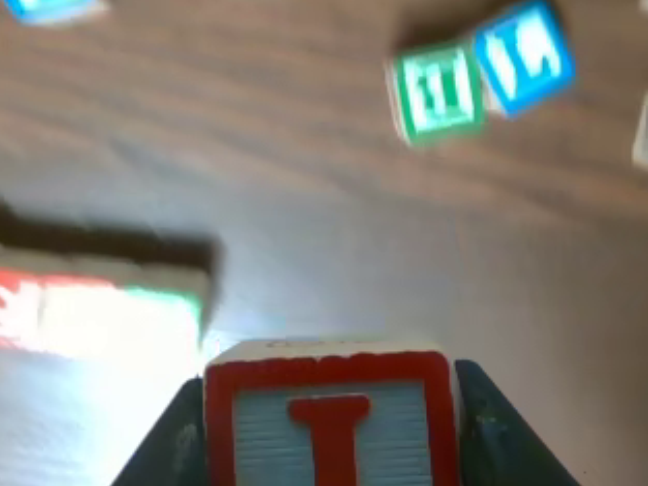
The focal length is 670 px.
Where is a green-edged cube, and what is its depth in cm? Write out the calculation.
Pixel: (435, 87)
Opposite edges: (427, 47), (445, 134)
Size in the image = sqrt((445 - 427)**2 + (134 - 47)**2) = 89 px
Physical size ~ 3.3 cm
Distance from the camera = focal length * physical size / size in the image = 670 * 3.3 / 89 = 24.8 cm
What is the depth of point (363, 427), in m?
0.08
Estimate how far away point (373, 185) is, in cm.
28.5
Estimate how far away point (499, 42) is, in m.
0.25
